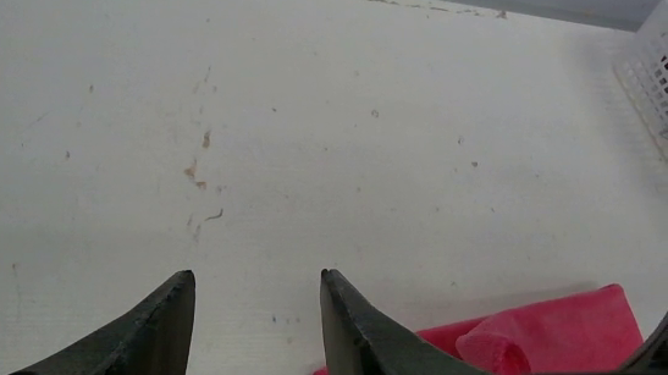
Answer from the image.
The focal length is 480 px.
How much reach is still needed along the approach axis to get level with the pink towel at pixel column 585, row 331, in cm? 9.7 cm
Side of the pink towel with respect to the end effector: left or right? right
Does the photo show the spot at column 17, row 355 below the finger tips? yes
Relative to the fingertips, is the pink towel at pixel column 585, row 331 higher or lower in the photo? lower
